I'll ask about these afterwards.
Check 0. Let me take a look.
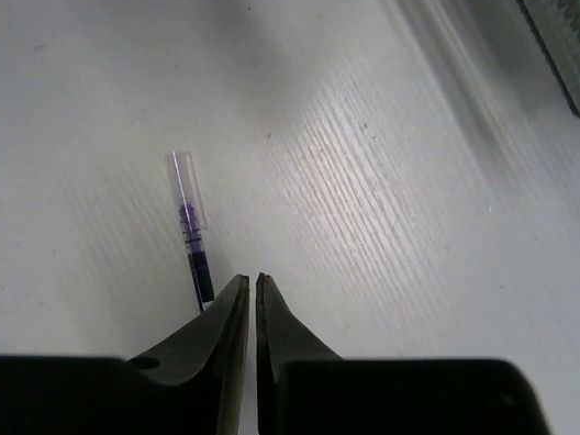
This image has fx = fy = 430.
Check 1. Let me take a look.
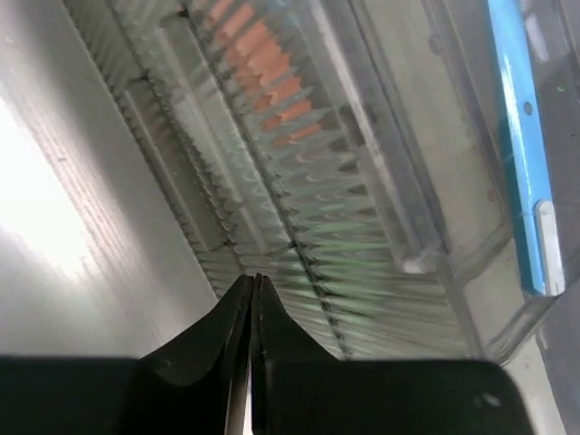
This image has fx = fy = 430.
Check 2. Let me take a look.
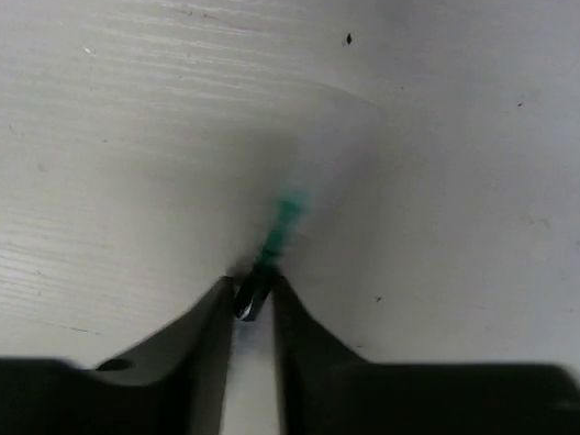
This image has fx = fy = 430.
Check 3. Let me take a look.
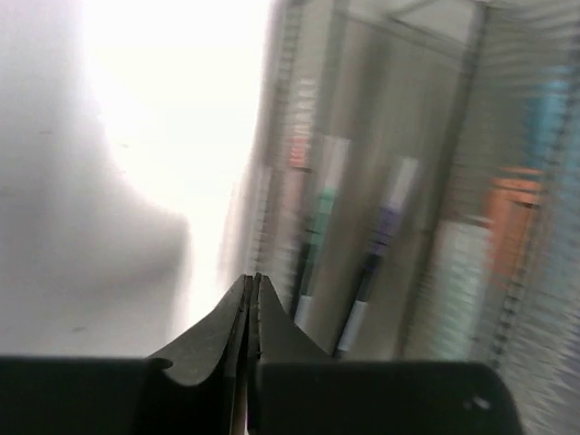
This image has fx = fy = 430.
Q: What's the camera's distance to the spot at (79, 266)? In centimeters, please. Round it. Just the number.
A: 20
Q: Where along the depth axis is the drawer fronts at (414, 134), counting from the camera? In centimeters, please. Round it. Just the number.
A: 25
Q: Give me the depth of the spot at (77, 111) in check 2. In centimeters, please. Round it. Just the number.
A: 11
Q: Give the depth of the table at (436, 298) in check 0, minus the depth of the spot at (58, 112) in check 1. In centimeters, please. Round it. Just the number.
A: 5
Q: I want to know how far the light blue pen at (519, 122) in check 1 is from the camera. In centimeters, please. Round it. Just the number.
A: 15
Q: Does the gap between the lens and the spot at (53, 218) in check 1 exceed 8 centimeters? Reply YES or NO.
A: YES.
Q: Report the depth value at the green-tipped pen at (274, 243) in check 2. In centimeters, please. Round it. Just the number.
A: 14
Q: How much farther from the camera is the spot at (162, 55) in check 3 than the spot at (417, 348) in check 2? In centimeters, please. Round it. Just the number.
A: 3
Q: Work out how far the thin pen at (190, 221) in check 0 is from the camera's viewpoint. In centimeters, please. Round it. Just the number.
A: 24
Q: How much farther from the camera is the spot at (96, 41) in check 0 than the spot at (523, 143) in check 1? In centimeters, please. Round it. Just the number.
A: 9
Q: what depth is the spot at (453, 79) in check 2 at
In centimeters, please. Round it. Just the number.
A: 10
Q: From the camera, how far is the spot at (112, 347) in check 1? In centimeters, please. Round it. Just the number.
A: 19
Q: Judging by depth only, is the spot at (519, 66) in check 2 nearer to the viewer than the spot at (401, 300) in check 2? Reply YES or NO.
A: YES.
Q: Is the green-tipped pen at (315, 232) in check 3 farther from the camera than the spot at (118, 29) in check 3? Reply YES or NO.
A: YES.
